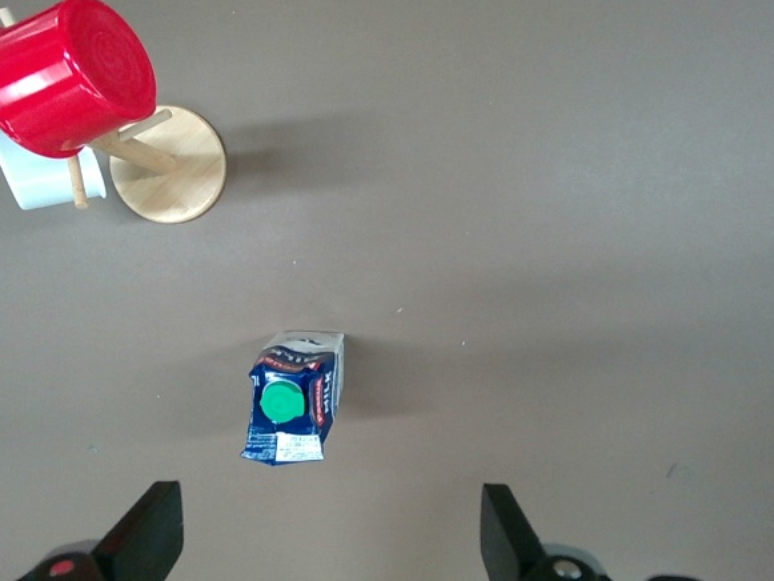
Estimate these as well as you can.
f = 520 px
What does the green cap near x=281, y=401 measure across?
The green cap near x=281, y=401: about 3.4 centimeters.
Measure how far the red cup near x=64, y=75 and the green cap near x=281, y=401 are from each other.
Close to 25.2 centimeters.
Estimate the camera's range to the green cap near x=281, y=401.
40.3 centimeters, roughly.
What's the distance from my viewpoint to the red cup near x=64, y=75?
The camera is 27.2 centimeters from the red cup near x=64, y=75.
